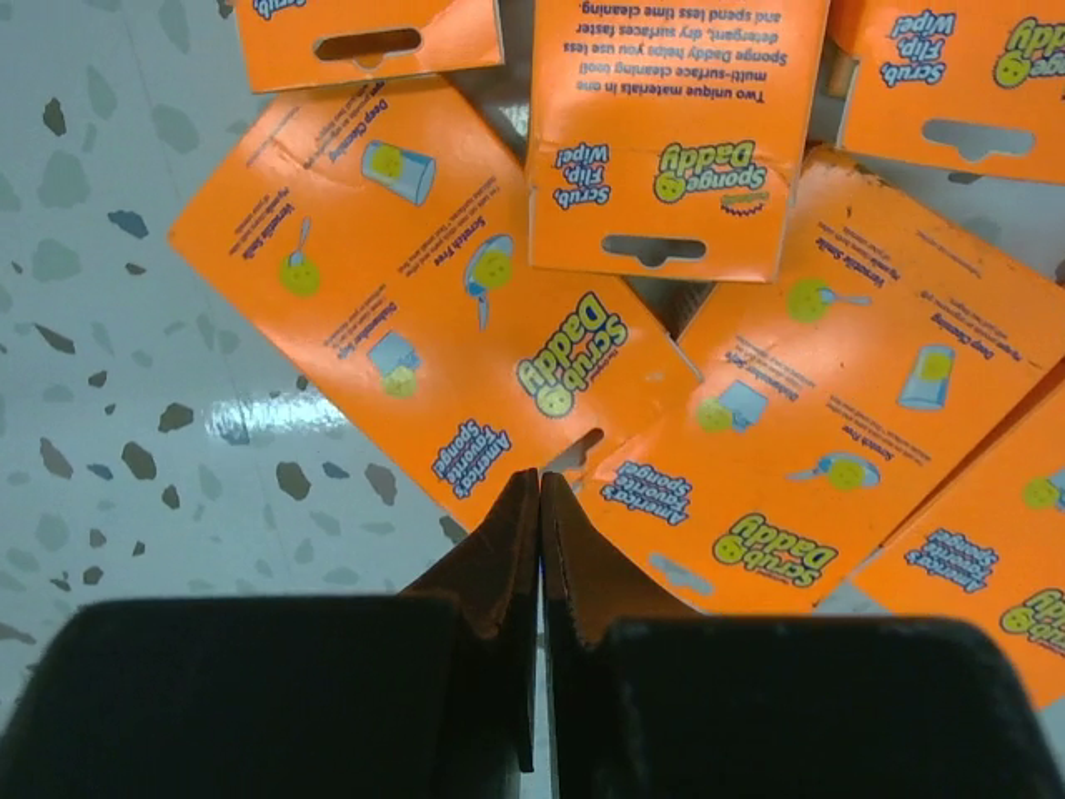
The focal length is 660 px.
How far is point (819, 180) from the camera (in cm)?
18.8
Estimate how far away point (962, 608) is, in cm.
23.8
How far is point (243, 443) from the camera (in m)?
0.283
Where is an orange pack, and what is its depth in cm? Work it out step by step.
Pixel: (671, 112)
Opposite edges: (532, 126), (803, 142)
Size in pixels = sqrt((803 - 532)**2 + (142 - 126)**2) = 271 px
Real size ~ 6.9 cm
Distance from the camera = focal length * real size / size in pixels = 660 * 6.9 / 271 = 16.8 cm
